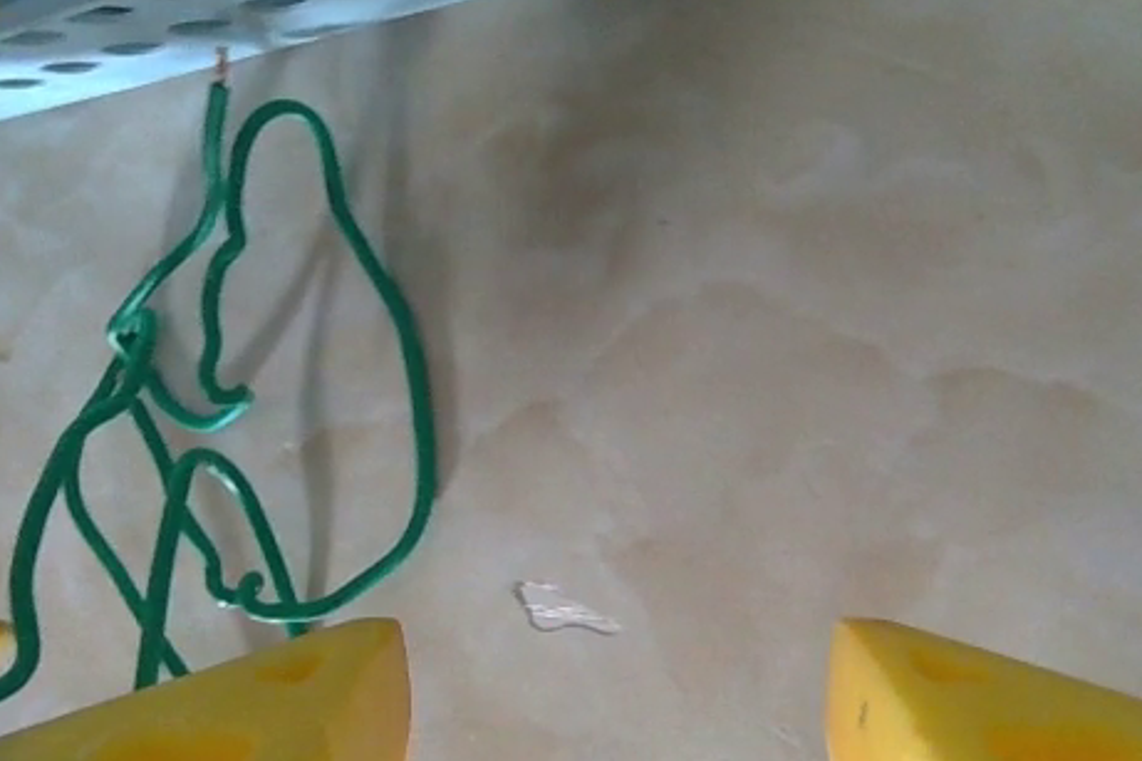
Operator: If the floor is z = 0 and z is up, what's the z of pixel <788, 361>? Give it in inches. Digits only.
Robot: 0.0
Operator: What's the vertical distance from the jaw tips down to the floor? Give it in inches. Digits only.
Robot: 1.5
